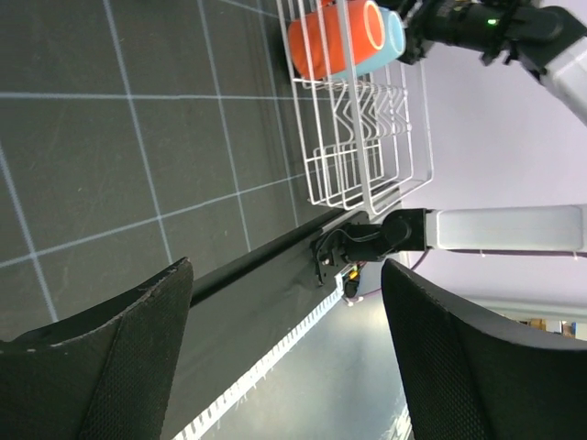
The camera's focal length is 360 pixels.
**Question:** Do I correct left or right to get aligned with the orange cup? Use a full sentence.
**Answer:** The lateral correction needed for the orange cup is to the right.

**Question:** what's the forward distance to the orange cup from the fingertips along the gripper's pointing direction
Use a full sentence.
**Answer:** Projected onto the approach axis, the distance from the fingertips to the orange cup comes to 36.3 centimetres.

